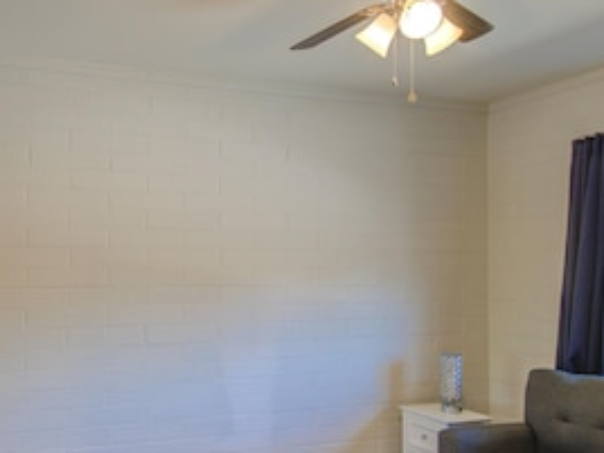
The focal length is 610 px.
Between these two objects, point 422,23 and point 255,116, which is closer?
point 422,23

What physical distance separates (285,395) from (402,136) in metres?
1.83

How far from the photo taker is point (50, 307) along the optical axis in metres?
2.96

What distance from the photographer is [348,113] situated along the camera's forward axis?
13.2 feet

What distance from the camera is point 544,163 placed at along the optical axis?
418 cm

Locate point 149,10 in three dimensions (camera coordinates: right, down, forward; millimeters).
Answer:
(-660, -929, 2538)

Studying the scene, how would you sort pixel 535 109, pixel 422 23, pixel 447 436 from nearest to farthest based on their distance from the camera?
pixel 422 23, pixel 447 436, pixel 535 109

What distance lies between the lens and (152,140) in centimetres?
332

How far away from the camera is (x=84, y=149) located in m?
3.11

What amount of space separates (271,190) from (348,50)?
91cm

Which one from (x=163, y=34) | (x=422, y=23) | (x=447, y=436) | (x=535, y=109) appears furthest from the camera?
(x=535, y=109)

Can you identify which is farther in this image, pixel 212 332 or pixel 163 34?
pixel 212 332

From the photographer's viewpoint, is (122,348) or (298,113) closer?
(122,348)

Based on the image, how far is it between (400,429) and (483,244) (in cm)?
137

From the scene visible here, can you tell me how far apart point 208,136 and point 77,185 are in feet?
2.73

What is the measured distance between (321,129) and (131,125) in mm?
1219

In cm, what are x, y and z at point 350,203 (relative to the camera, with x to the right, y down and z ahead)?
(26, -14, 400)

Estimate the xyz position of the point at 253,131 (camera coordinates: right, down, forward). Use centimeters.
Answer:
(-32, -56, 367)

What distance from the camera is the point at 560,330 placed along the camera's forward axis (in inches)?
152

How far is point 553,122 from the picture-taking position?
4.14 m

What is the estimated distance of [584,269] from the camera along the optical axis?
147 inches

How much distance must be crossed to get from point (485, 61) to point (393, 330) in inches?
65.5

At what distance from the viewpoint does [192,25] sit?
2.76 meters
